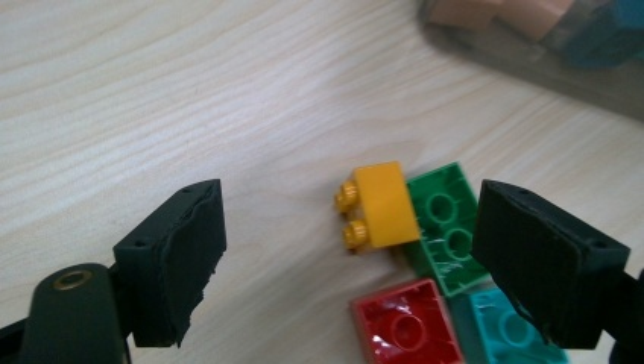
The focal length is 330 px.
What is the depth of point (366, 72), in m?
0.179
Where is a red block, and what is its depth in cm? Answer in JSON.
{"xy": [406, 332], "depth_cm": 12.5}
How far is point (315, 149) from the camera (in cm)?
16.3
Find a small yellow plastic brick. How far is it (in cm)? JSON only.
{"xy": [372, 196], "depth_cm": 12.5}
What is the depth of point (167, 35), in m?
0.172
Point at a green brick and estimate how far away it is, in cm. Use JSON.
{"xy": [441, 261], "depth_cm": 13.4}
